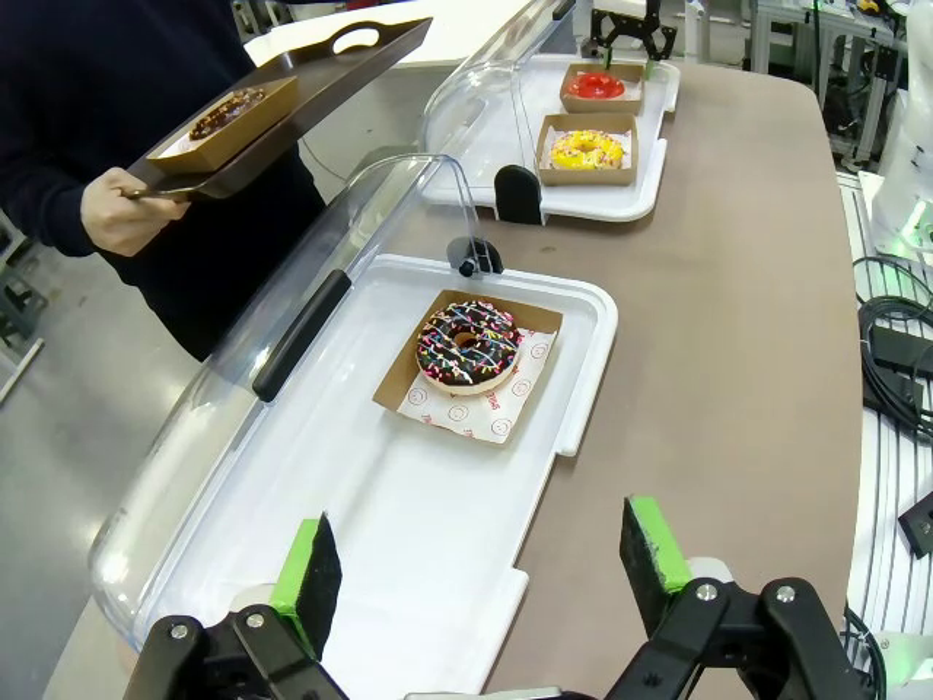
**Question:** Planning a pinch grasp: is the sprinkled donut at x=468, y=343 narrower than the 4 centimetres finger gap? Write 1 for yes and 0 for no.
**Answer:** 0

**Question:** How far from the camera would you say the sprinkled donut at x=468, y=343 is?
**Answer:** Roughly 46.9 centimetres from the viewpoint.

